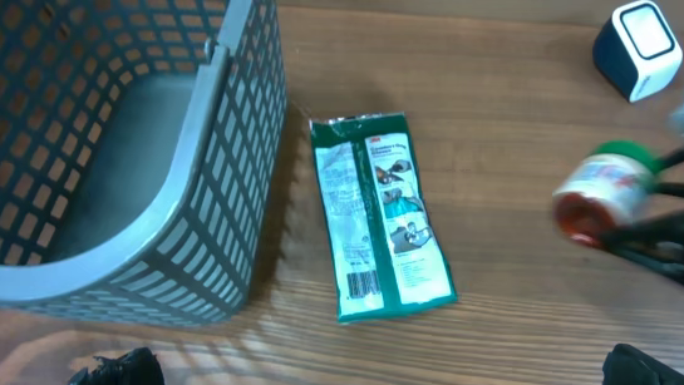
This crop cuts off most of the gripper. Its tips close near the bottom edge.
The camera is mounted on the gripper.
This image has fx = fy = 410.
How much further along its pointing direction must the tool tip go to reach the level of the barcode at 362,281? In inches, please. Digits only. 12.8
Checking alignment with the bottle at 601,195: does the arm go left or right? right
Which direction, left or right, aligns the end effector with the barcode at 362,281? left
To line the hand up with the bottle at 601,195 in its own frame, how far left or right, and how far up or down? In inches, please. right: 6.8 and down: 2.0
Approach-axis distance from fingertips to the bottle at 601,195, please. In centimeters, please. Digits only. 23.9
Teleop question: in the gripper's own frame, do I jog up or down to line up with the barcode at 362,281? down
